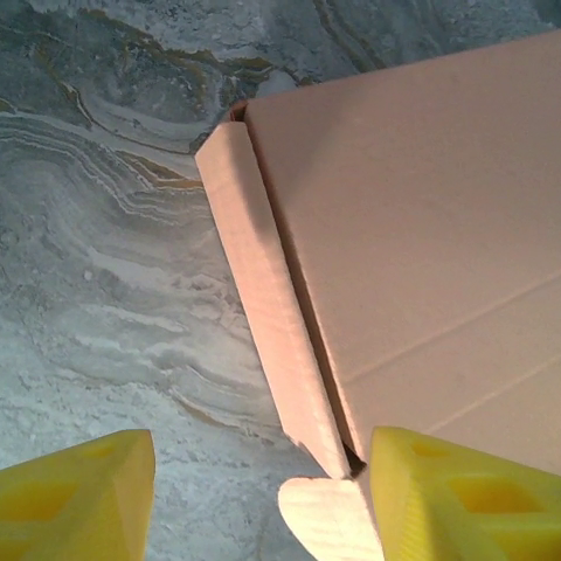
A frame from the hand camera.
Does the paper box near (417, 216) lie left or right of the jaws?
right

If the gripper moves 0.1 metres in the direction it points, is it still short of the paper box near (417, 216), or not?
no

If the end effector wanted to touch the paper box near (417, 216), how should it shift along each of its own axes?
0.045 metres to the right, 0.032 metres up, 0.059 metres forward

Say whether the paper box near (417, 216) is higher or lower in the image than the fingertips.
higher

